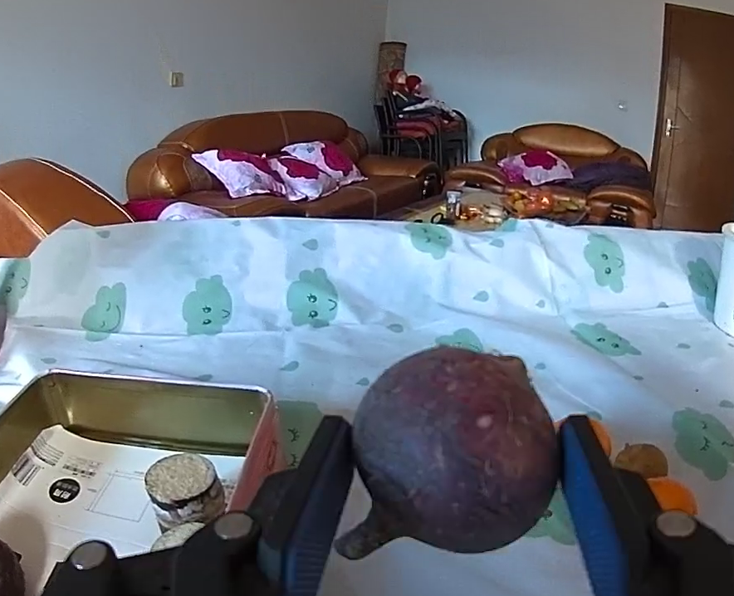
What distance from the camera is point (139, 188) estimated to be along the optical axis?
8.117 ft

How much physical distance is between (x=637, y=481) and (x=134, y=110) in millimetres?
2985

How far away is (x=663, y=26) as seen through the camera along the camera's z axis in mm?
3380

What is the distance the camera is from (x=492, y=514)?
93mm

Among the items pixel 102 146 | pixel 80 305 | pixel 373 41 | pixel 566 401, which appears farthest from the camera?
pixel 373 41

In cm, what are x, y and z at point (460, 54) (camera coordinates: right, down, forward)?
(79.8, -227.2, 428.6)

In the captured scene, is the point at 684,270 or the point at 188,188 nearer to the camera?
the point at 684,270

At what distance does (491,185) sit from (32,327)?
3.392m

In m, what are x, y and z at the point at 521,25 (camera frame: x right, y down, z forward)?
(1.300, -2.468, 3.938)

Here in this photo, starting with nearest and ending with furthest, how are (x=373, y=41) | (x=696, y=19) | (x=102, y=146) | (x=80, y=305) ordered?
(x=80, y=305)
(x=102, y=146)
(x=696, y=19)
(x=373, y=41)

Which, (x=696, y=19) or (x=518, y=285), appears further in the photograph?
(x=696, y=19)

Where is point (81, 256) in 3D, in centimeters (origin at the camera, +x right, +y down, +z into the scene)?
(-27.3, -3.8, 42.7)

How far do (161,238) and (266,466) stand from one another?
12.51 inches

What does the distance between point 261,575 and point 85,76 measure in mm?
2811

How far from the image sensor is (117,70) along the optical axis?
2.323 metres

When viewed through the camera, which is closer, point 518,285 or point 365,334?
point 365,334

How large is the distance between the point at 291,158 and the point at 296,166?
0.287ft

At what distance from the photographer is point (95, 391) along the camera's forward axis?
25.5 centimetres

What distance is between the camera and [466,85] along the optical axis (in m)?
4.351

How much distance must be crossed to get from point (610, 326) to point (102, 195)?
4.231 feet

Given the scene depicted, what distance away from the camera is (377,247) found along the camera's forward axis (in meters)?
0.458

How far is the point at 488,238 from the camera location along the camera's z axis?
46.7 cm

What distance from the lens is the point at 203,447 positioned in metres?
0.265
